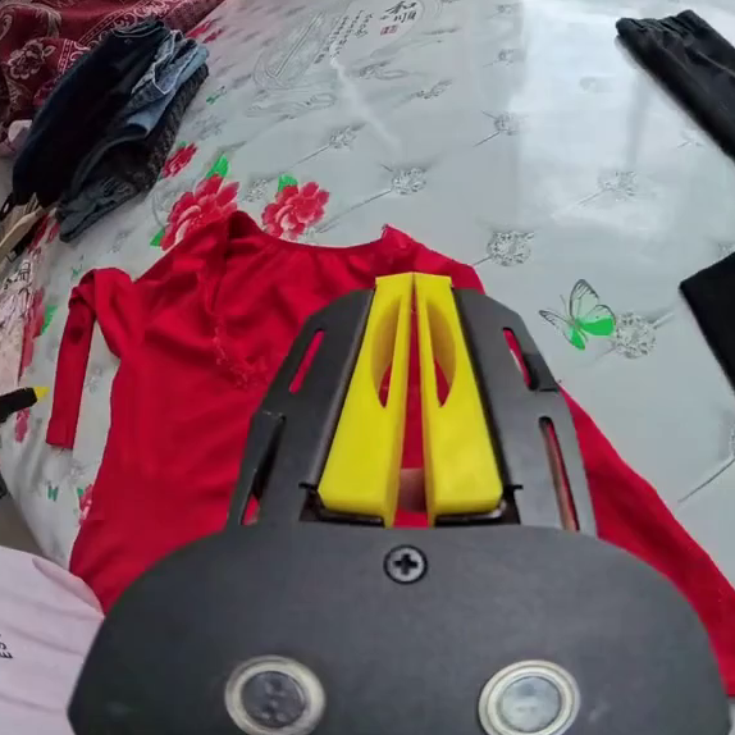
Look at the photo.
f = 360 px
Give the depth of the point at <465, 430> relative to the camera. In cm, please. Digits only.
Answer:
7.3
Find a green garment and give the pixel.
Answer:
No green garment visible
Can you tell how far the point at <217, 12> is from the camera? In cm, please. Digits only.
Answer:
73.2
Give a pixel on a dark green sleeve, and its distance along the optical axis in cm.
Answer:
Not found
